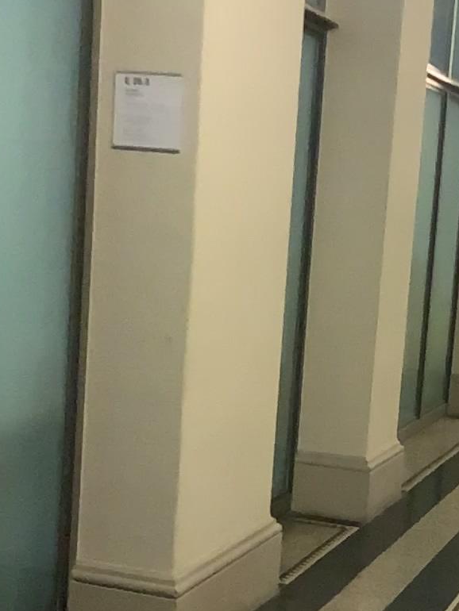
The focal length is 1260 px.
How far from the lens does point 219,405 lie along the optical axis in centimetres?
398

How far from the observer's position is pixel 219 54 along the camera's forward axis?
371 centimetres

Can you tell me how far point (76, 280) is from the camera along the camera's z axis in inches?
151

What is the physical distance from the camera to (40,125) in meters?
3.60

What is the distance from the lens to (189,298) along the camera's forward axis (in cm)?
379

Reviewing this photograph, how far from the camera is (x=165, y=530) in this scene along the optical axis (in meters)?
3.83

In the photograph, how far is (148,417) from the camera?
151 inches

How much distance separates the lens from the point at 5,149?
134 inches
